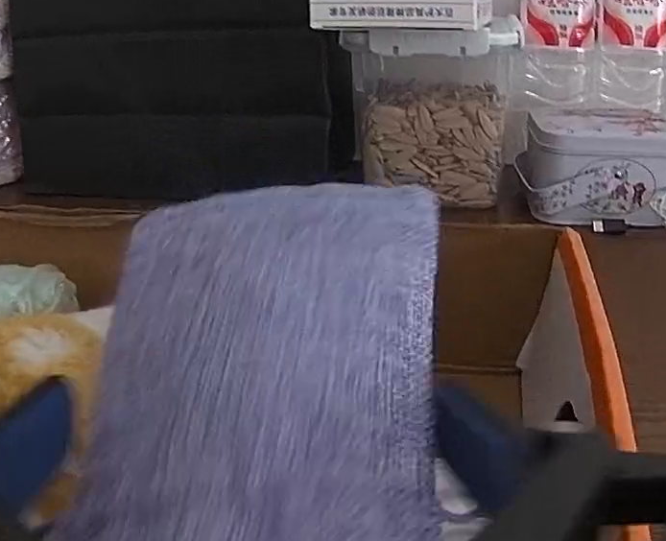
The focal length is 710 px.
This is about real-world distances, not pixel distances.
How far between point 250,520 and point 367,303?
52mm

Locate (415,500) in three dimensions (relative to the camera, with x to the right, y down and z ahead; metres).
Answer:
(0.016, 0.043, 0.128)

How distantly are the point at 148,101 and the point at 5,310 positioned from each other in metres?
0.267

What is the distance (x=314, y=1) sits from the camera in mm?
390

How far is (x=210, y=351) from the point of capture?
0.149 meters

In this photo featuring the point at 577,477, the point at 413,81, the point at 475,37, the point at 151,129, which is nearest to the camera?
the point at 577,477

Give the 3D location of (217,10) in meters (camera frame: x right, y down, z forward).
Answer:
(-0.077, -0.179, 0.463)

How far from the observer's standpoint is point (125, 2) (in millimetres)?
475

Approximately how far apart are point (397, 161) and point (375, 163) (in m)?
0.015

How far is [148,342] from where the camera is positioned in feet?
0.503

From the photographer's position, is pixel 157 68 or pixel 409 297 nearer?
pixel 409 297

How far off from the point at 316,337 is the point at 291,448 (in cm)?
2.5

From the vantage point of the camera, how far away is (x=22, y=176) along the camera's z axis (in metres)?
0.578

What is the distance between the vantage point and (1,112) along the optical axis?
549mm

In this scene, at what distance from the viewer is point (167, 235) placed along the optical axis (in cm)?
17.1

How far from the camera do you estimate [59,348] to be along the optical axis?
21.4 cm

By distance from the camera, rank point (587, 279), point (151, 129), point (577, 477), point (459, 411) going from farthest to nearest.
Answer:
point (151, 129) > point (587, 279) > point (459, 411) > point (577, 477)

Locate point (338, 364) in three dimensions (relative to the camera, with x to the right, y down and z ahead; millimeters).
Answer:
(1, 19, 144)

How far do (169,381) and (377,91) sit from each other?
0.360 m

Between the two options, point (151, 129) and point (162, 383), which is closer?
point (162, 383)

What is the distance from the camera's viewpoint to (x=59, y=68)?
0.504 metres

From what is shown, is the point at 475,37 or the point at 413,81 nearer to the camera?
the point at 475,37

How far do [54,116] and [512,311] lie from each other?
1.302 ft
